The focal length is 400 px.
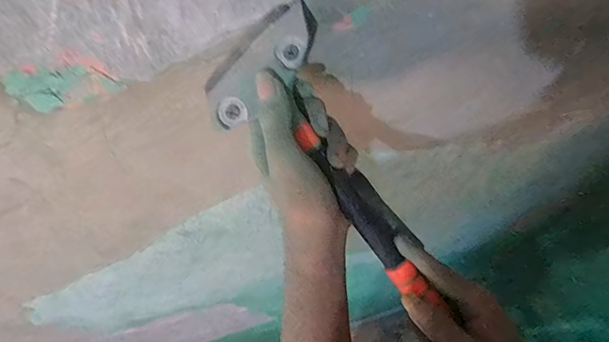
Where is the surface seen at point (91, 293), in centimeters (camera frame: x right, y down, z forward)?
(-30.0, 17.2, 59.0)

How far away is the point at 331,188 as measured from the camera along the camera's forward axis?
29.7 cm

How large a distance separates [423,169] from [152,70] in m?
0.415

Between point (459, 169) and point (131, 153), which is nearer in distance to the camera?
point (131, 153)

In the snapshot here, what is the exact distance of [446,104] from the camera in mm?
459

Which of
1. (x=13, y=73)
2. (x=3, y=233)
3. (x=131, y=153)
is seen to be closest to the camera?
(x=13, y=73)

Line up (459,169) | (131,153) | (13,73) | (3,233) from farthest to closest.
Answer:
(459,169) → (3,233) → (131,153) → (13,73)

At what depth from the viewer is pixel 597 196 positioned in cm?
73.5

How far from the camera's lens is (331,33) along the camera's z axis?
304mm

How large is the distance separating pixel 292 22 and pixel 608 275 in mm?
916

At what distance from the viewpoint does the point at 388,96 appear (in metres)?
0.403

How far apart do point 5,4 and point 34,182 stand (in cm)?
18.1

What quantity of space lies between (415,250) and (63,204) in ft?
1.090

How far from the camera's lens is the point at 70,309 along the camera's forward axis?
62.9 centimetres

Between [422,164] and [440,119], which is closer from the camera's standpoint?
[440,119]

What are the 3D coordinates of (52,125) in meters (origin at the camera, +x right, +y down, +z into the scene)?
(-0.188, -0.035, 0.310)

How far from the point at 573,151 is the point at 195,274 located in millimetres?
697

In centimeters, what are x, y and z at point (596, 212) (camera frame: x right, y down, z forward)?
(57.5, 8.2, 75.7)

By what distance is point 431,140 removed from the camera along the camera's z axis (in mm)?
506

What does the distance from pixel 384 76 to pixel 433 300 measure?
20.1 centimetres

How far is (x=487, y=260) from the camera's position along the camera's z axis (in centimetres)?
87.7

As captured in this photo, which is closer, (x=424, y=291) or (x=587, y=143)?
(x=424, y=291)

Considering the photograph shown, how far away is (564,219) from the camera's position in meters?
0.796
